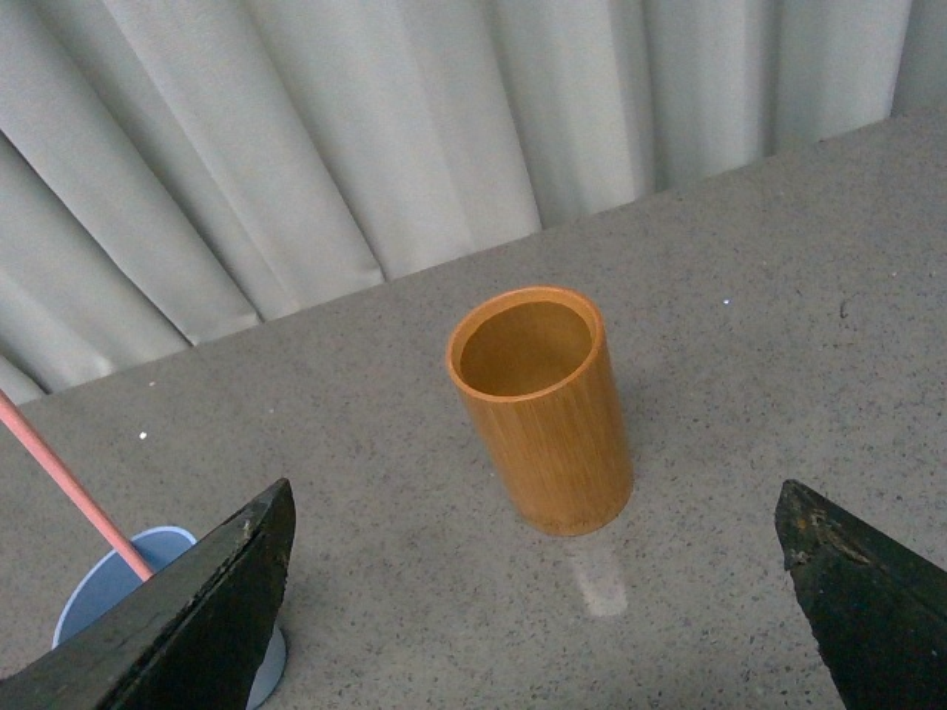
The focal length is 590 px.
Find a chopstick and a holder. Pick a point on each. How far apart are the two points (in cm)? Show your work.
Chopstick: at (65, 479), depth ≈ 29.2 cm
Holder: at (542, 414), depth ≈ 28.3 cm
Difference across the image ≈ 24.0 cm
Depth difference = 29.2 - 28.3 = 0.9 cm
Total distance = sqrt(difference across the image^2 + depth difference^2) = sqrt(24.0^2 + 0.9^2) = 24.0 cm
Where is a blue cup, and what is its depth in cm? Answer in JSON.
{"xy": [101, 595], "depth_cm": 30.2}
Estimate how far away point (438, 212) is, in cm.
57.2
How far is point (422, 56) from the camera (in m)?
0.467
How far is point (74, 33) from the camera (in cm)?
44.6
